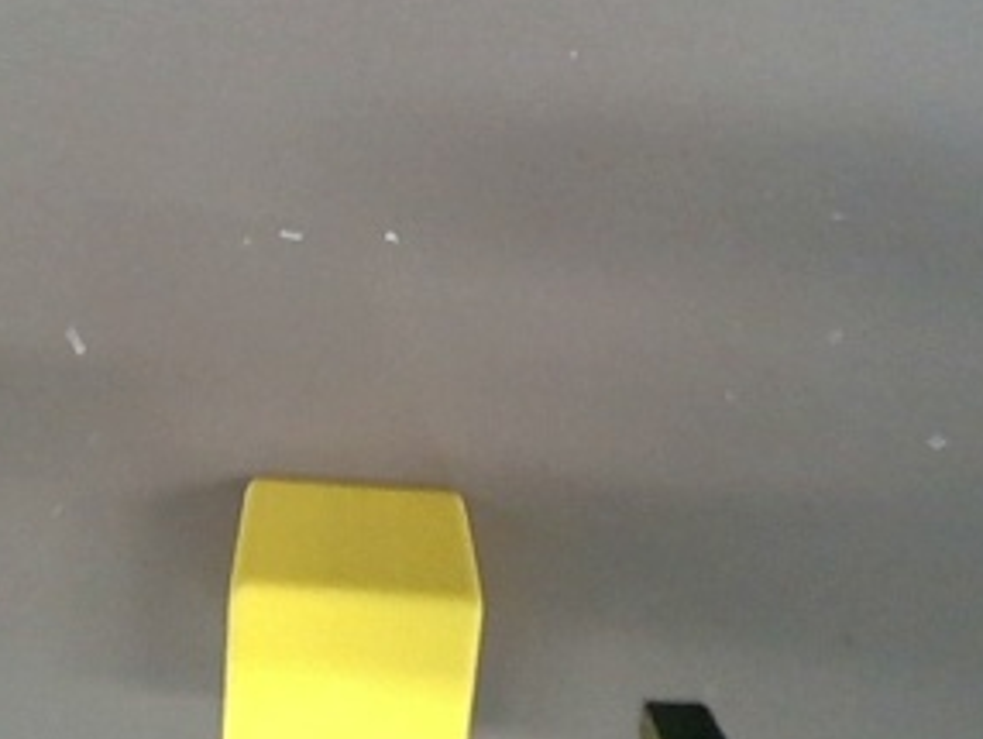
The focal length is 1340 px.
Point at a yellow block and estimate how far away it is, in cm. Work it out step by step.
Pixel: (359, 606)
Edge pixels: (227, 639), (477, 655)
Size in pixels = sqrt((477 - 227)^2 + (655 - 639)^2) = 251 px
True size: about 4.9 cm
Distance from the camera = focal length * true size / size in pixels = 1340 * 4.9 / 251 = 26.2 cm
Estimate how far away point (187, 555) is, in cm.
30.9
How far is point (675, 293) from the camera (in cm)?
28.8
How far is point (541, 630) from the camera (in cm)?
31.2
